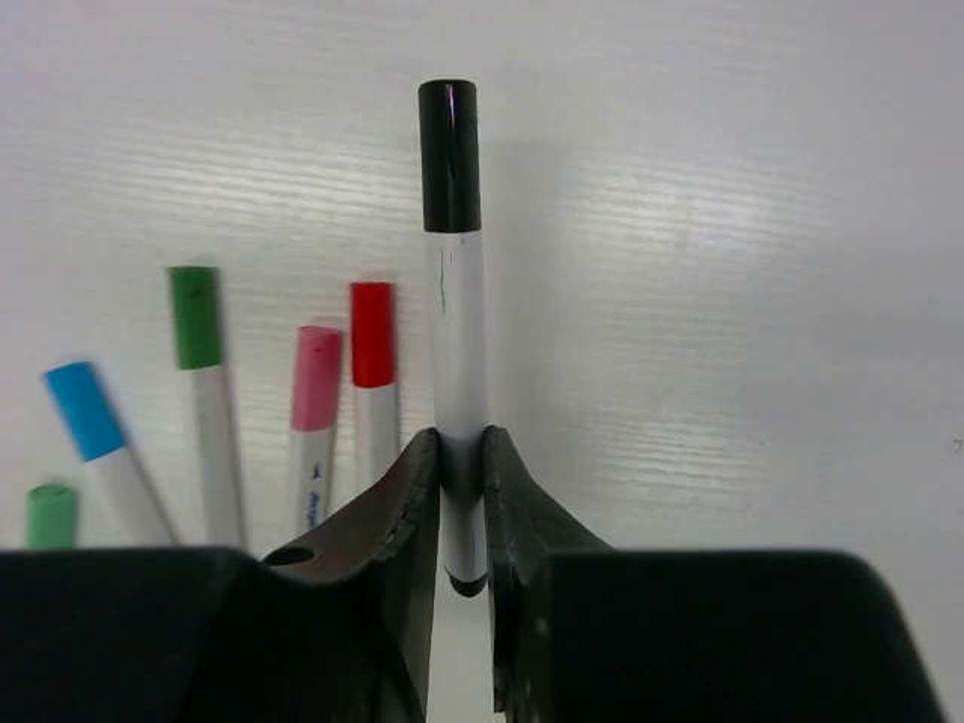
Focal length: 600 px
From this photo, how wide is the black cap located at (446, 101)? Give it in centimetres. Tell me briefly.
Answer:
About 1.1 centimetres, judging by the image.
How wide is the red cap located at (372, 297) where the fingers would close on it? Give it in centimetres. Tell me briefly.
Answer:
Around 1.2 centimetres, I'd say.
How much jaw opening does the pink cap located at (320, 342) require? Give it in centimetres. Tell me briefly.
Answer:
1.4 centimetres or so.
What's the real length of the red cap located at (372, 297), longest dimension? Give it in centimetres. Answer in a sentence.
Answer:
That's around 3.1 centimetres.
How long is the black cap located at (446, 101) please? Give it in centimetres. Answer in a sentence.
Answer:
I'd guess 2.9 centimetres.
